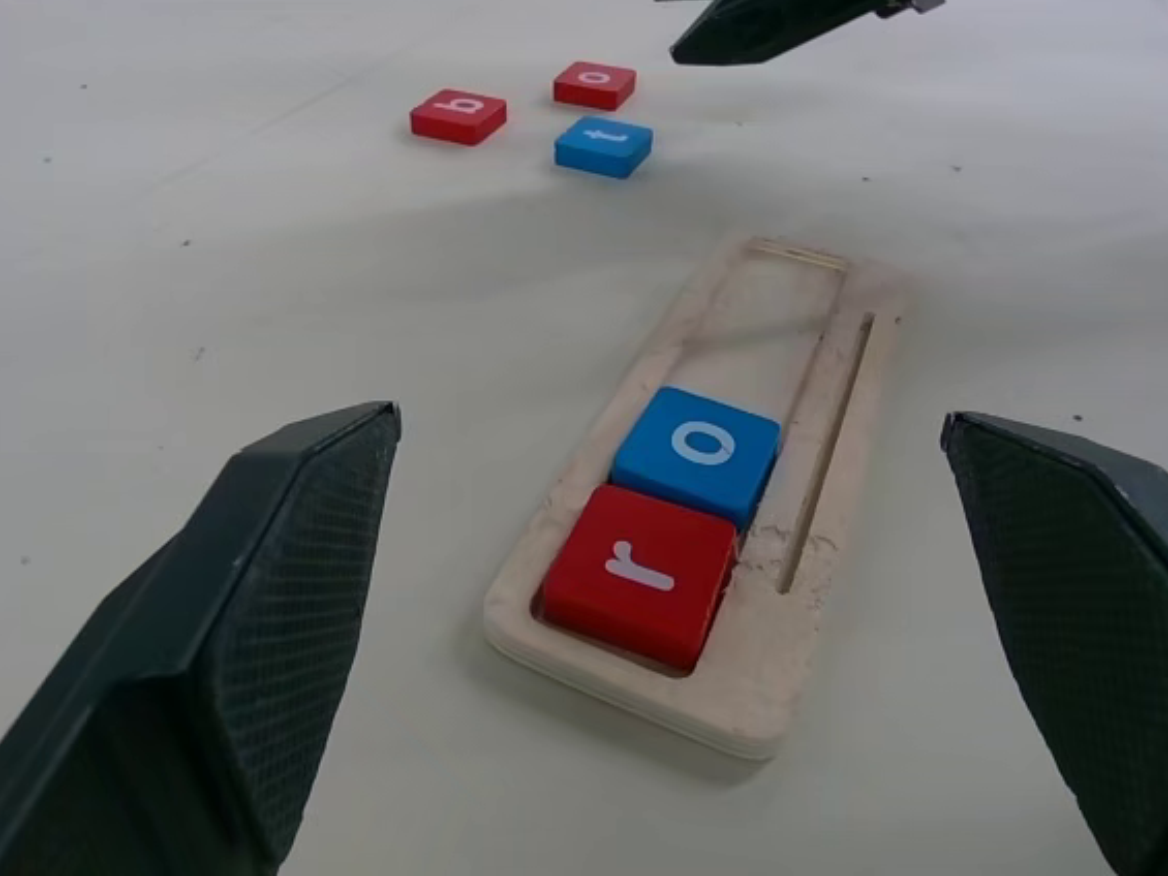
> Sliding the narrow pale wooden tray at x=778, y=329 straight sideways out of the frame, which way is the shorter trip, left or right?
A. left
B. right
B. right
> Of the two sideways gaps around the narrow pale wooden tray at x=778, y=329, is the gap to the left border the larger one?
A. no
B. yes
B. yes
